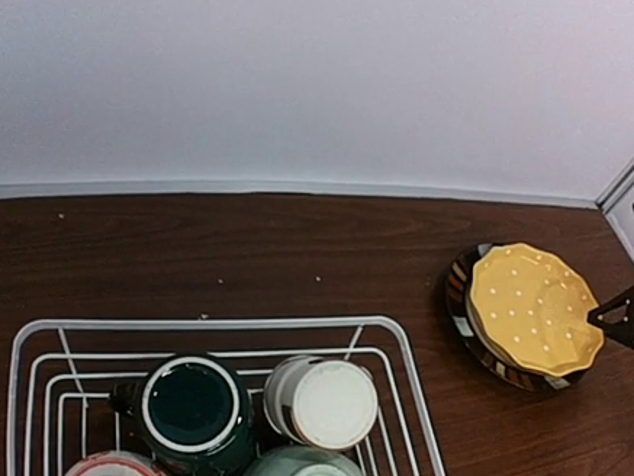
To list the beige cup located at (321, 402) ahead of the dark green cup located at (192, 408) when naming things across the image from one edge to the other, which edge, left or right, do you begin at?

Right.

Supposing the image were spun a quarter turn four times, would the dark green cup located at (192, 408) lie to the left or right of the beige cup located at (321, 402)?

Left.

